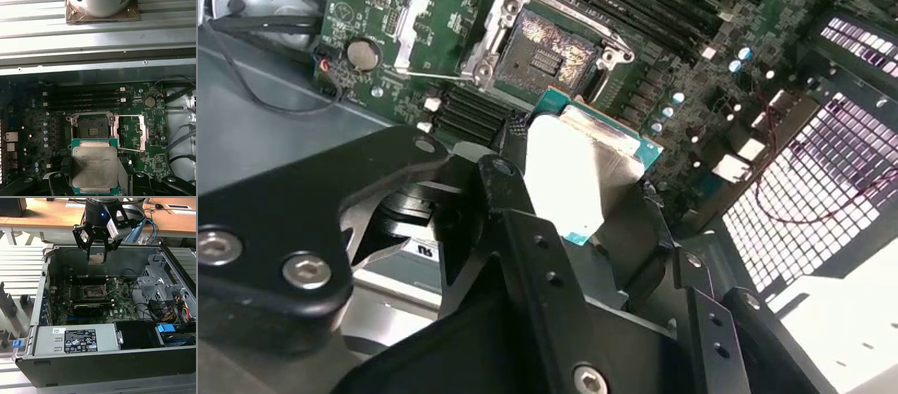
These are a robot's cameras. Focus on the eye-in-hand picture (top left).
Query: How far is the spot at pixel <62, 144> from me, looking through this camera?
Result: Around 31 centimetres.
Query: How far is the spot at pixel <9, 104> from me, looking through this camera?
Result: Around 29 centimetres.
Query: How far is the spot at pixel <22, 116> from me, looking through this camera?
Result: Around 31 centimetres.
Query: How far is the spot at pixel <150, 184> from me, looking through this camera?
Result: Around 10 centimetres.
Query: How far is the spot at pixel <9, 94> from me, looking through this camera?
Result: Around 26 centimetres.
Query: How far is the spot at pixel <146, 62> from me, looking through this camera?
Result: Around 18 centimetres.
